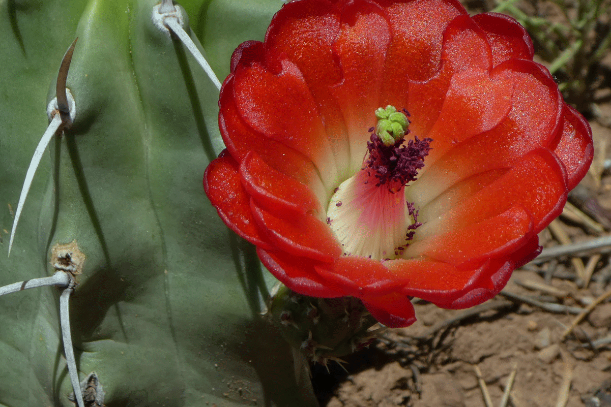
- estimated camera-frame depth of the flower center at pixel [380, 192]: 14 centimeters.
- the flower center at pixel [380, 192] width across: 1 centimeter.
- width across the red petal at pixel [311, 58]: 1 centimeter.
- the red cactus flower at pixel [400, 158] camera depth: 14 centimeters.
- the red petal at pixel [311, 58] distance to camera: 14 centimeters.
